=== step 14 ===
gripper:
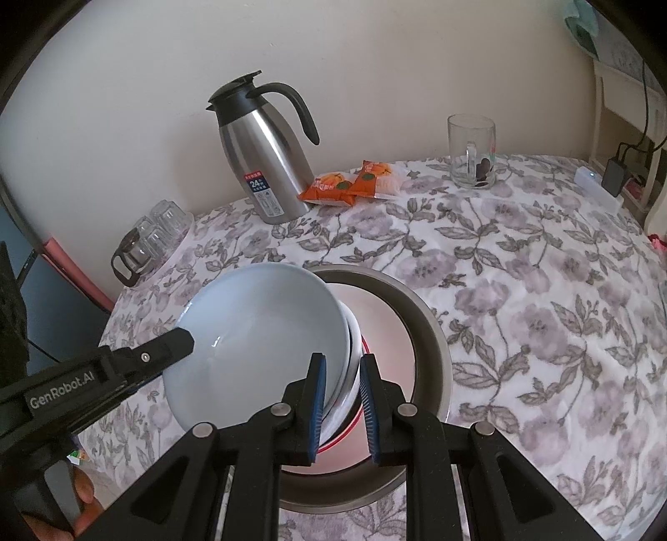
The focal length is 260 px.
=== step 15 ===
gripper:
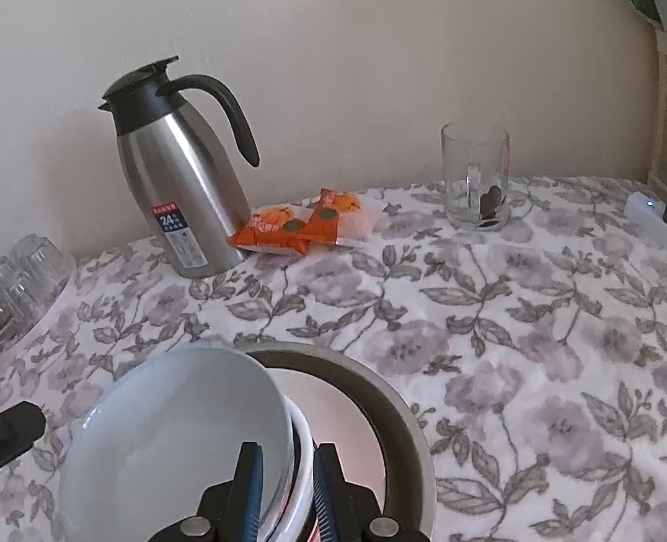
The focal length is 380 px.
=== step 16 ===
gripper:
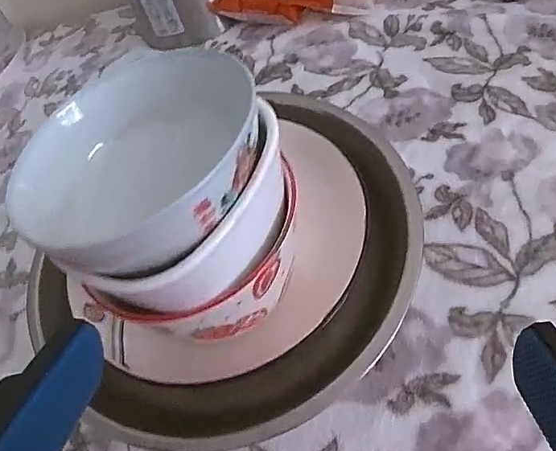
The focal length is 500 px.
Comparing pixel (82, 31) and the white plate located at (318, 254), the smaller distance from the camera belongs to the white plate located at (318, 254).
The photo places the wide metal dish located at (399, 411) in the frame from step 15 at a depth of 22.4 cm.
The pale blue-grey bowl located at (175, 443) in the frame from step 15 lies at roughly 15.7 cm from the camera.
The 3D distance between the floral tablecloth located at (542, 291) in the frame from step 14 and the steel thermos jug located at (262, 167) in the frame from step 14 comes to 43.5 cm.
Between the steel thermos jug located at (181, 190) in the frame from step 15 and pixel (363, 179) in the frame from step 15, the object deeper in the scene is pixel (363, 179) in the frame from step 15.
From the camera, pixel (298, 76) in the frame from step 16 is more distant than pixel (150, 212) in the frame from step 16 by 23.7 cm.
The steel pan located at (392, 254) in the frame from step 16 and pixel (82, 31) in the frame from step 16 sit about 59.6 cm from each other.
